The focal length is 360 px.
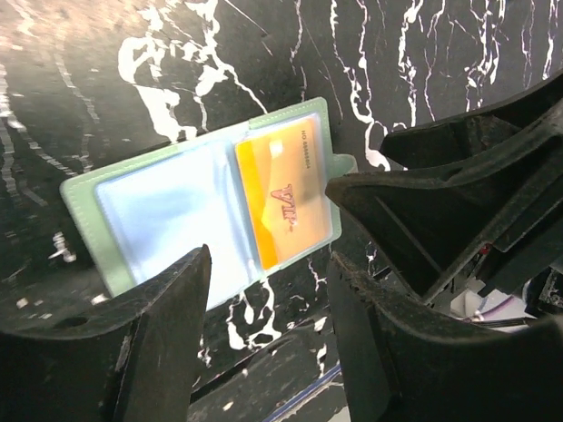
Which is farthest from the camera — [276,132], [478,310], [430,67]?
[478,310]

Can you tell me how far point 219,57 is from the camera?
18.7 centimetres

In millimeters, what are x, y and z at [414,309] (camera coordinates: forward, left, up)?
(87, -32, -24)

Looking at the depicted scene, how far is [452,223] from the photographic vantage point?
0.154 meters

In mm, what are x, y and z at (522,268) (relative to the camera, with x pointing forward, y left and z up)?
(149, -100, -24)

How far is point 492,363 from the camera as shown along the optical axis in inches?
1.72

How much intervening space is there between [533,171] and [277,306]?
18.6 cm

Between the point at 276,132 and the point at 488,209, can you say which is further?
the point at 276,132

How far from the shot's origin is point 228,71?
19.2 centimetres

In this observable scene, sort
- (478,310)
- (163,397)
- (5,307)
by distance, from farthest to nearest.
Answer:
(478,310), (5,307), (163,397)

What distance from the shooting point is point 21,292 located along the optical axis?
164 mm

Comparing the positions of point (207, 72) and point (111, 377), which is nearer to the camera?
point (111, 377)

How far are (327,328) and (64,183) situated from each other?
0.748 ft

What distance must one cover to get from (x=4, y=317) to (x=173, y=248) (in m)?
0.085

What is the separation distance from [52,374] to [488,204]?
142 millimetres

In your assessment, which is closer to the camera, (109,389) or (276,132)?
(109,389)

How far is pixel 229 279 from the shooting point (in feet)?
0.730

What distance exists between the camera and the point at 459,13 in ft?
0.931

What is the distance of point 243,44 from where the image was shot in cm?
19.3

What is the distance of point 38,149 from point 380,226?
6.50 inches

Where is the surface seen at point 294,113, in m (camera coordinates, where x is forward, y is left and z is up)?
(0.219, -0.008, 0.060)

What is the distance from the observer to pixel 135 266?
0.189m

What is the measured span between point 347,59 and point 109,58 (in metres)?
0.146
